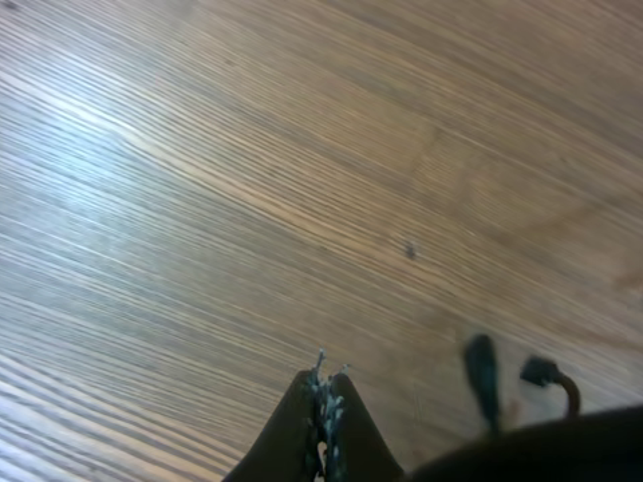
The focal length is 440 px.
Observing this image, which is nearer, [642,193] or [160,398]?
[160,398]

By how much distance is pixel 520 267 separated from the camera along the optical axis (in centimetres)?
27.1

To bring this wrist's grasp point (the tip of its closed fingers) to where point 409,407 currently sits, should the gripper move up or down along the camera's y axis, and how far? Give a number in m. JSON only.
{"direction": "down", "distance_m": 0.062}

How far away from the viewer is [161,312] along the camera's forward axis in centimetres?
23.5

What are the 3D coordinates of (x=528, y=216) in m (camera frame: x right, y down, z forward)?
(0.133, -0.016, 0.276)

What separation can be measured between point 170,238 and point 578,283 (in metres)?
0.253

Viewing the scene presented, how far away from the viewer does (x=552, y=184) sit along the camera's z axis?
0.282m

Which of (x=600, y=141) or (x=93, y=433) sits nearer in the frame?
(x=93, y=433)

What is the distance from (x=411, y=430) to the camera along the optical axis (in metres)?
0.248

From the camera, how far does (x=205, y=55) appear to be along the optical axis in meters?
0.256

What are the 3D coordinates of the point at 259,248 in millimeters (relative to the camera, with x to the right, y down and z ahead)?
(-35, 4, 247)

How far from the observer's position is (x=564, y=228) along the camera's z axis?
0.279 meters

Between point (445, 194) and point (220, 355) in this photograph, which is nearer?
point (220, 355)

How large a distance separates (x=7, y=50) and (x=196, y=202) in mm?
132

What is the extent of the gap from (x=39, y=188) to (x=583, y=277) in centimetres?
32.8

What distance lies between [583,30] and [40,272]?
377 mm

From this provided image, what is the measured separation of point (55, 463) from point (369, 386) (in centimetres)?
16.7

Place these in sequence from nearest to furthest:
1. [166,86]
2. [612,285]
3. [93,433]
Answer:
[93,433] < [166,86] < [612,285]

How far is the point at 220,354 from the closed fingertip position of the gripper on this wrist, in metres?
0.155

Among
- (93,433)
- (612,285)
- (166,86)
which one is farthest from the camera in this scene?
(612,285)

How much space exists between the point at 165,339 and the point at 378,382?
0.121 meters

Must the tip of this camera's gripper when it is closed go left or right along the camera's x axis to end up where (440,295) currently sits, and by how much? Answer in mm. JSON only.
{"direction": "right", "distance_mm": 71}

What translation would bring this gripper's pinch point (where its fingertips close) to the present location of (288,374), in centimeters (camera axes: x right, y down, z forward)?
(-1.9, 4.0, 14.6)

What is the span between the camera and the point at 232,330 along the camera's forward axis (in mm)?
240

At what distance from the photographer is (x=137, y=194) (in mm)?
240

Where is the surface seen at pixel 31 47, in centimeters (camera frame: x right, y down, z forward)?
(-16.1, -10.7, 24.1)

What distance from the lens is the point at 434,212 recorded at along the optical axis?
0.266 meters
